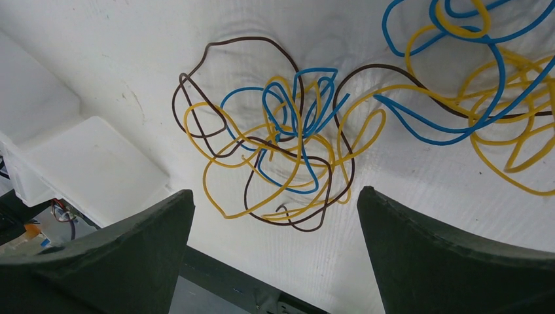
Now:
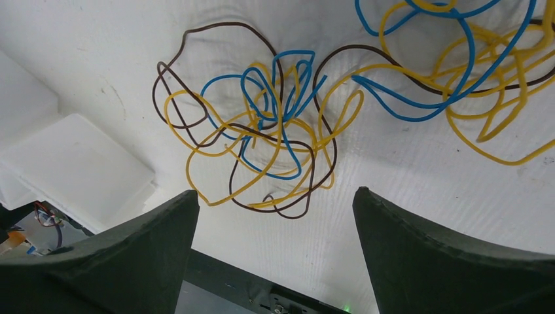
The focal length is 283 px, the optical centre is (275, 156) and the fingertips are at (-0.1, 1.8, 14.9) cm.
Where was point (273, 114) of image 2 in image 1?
[292, 128]
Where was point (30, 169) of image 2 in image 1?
[50, 169]
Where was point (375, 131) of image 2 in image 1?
[394, 149]
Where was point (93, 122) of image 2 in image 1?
[113, 125]
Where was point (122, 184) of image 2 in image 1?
[137, 187]
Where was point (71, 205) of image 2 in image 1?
[85, 203]
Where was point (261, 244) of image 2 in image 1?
[272, 253]
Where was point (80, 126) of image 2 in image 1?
[100, 129]
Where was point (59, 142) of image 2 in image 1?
[79, 143]
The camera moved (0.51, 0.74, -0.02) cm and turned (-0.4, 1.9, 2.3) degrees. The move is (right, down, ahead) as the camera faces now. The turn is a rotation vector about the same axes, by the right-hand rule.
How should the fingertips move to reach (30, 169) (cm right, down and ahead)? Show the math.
Same point in image 1: (50, 169)
Lens distortion: small
With the camera's turn undone = (50, 169) rotated by (0.4, -1.9, -2.3) degrees = (35, 177)
Shift in y = 177 - 169 = 8 px, too small to triangulate
Depth by eye ≈ 23.7 cm
Right of the camera ≈ -20.7 cm
Down from the camera ≈ 1.1 cm
Offset = (right, down, depth) - fingertips = (-20.7, 1.1, 23.7) - (-0.1, 1.8, 14.9) = (-20.6, -0.7, 8.8) cm
Between the fingers? no
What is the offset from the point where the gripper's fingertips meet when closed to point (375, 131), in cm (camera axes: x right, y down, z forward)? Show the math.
Same point in image 1: (394, 149)
Lens distortion: small
With the camera's turn undone = (394, 149) rotated by (0.4, -1.9, -2.3) degrees = (383, 143)
Shift in y = 143 - 131 = 12 px
Pixels from centre = 143 - 156 = -13 px
Depth = (focal length · move down - pixels from centre · move ahead) / shift = (283 · 0.74 - (-13) · (-0.02)) / 12 = (209.42 - 0.26) / 12 = 209.16 / 12 = 17.4 cm
Right of the camera = (x - centre x) · depth / focal length = (375 - 275) · 17.4 / 283 = 6.1 cm
Down from the camera = (y - centre y) · depth / focal length = (131 - 156) · 17.4 / 283 = -1.5 cm
Offset = (right, down, depth) - fingertips = (6.1, -1.5, 17.4) - (-0.1, 1.8, 14.9) = (6.2, -3.3, 2.5) cm
Between the fingers? no
